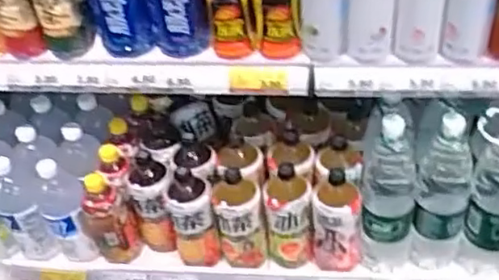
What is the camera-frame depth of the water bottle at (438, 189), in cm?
104.9
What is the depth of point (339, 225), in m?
1.040
